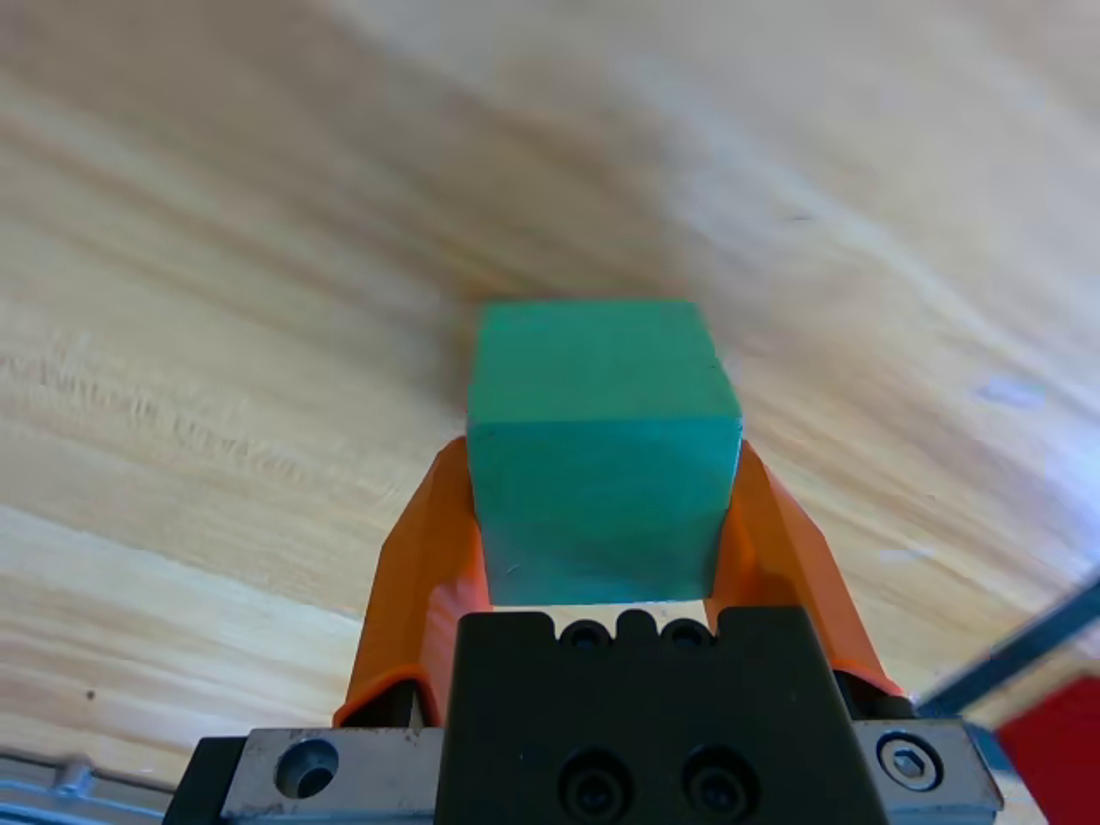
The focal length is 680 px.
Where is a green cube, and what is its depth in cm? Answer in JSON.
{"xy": [597, 446], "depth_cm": 10.0}
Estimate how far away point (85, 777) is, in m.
0.224
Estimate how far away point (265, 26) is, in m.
0.111
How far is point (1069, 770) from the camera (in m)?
0.217
